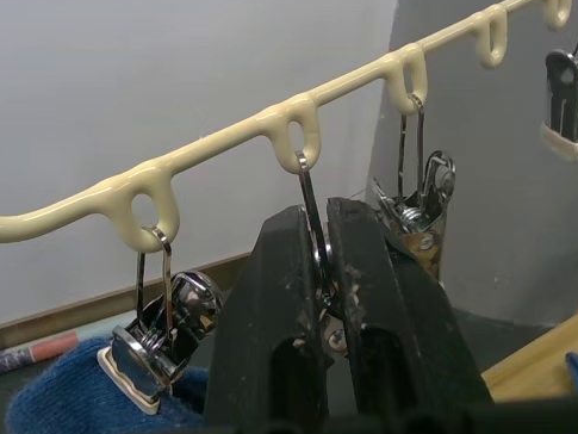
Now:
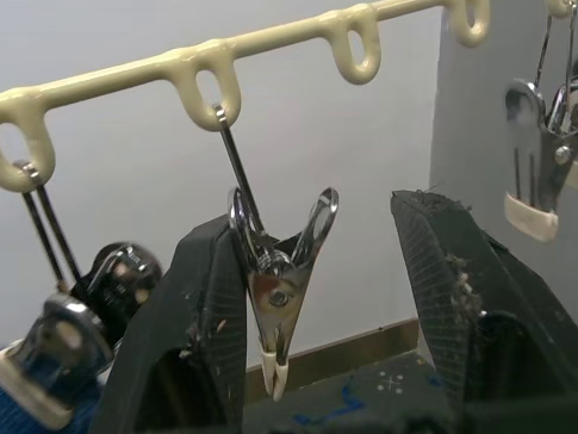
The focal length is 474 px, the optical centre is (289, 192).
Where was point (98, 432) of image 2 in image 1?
on the gripper
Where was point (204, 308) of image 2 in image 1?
on the gripper
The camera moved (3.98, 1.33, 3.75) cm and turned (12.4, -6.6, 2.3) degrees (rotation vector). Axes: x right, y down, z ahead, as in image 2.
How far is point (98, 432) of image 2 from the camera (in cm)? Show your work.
Same point in image 1: it moves with the camera, so can't triangulate
Depth ~ 6.0 cm
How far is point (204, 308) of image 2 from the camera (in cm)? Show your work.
Same point in image 1: it moves with the camera, so can't triangulate
Depth ~ 7.1 cm
